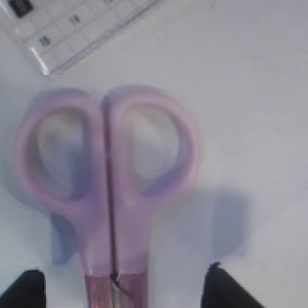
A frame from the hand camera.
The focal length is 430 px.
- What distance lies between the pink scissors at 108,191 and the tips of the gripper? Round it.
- Approx. 3 centimeters
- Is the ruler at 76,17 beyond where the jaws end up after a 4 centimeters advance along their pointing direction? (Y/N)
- N
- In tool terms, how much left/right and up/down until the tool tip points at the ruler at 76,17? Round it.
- 1 centimeter left, 7 centimeters up
